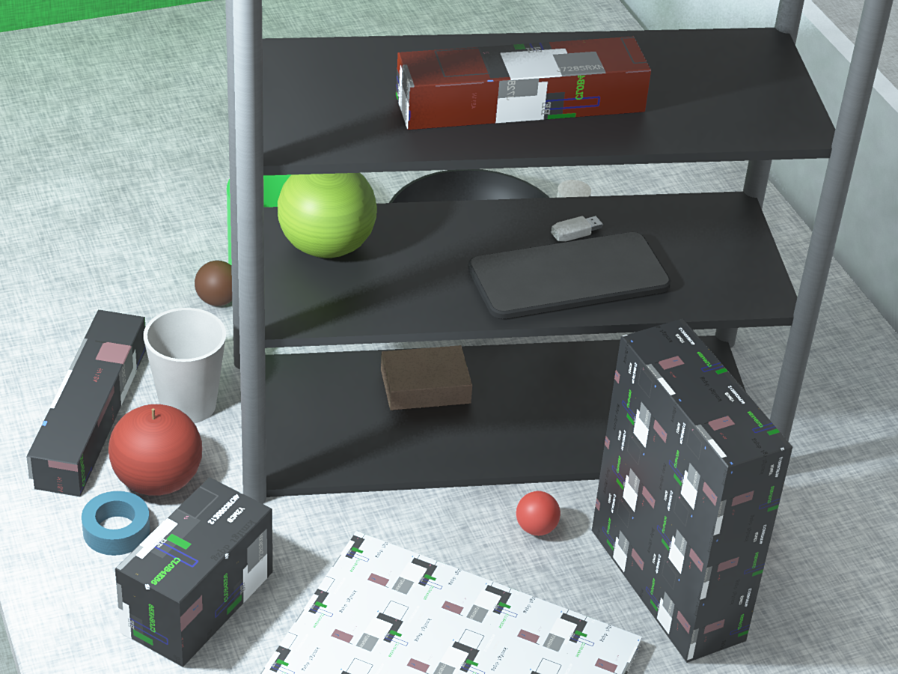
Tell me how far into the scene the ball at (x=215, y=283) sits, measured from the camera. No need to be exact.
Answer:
1.8 meters.
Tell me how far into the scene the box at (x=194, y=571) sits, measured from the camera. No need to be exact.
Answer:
1.5 meters.
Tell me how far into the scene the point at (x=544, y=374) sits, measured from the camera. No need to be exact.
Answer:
1.7 meters.
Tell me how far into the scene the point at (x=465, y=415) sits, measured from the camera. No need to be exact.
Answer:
1.7 meters.
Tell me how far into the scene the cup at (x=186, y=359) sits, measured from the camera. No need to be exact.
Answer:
1.6 meters.
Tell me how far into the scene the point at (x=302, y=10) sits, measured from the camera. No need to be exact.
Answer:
2.2 meters.
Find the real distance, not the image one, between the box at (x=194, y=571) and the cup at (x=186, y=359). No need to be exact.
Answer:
0.2 meters.
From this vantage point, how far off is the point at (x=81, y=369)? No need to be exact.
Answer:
1.7 meters.
